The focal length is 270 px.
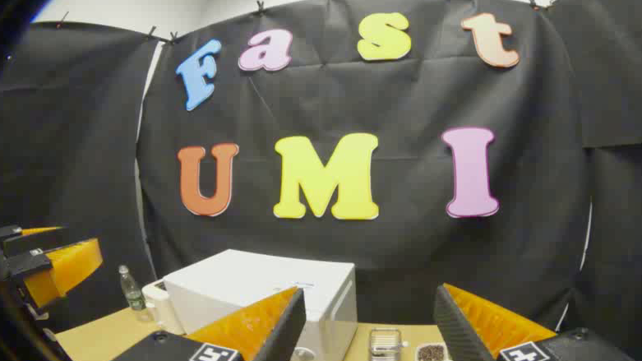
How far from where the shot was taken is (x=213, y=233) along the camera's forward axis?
97.0cm

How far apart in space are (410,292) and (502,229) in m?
0.37

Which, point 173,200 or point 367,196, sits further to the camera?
point 173,200

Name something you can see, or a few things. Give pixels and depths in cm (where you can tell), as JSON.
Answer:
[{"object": "white jug", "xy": [161, 307], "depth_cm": 52.1}, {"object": "bottle", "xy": [131, 289]}, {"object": "microwave oven", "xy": [255, 278], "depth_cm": 57.5}, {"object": "small metal-lidded container", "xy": [385, 349], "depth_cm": 49.2}]

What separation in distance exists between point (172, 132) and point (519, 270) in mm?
1480

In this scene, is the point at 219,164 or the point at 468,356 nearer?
the point at 468,356

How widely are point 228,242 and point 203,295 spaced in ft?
1.61

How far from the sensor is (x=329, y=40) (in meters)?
0.81

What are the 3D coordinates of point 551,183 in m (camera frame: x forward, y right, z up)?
(0.568, 0.693, -0.003)

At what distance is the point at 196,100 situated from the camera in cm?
97.0

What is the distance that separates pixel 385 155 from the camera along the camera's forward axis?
0.78 meters

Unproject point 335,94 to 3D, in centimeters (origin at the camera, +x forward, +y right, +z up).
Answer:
(82.9, 4.2, 32.6)

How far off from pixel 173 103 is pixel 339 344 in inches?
47.57

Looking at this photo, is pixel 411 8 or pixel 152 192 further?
pixel 152 192

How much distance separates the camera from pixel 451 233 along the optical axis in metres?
0.69

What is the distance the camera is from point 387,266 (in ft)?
2.50

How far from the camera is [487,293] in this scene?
645 millimetres

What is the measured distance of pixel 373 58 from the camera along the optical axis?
774 mm
